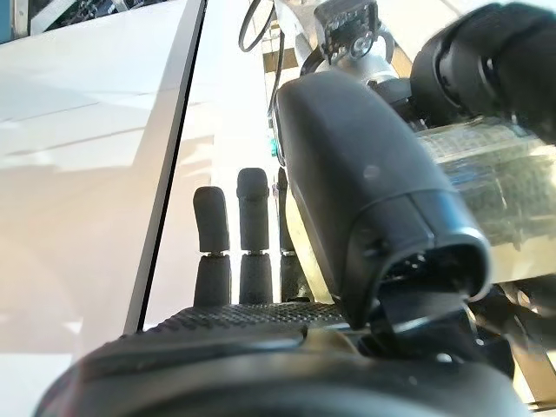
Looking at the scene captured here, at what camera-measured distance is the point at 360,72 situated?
0.171 meters

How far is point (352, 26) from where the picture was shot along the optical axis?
0.159 metres

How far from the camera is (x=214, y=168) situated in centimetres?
27.6

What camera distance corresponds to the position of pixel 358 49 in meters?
0.169

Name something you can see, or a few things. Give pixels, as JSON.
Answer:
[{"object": "bottle", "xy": [486, 178]}]

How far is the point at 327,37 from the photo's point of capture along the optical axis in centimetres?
16.4

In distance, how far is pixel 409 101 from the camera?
0.524ft

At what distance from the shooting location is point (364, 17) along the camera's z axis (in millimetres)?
156

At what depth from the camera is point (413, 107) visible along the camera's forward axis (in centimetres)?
15.9
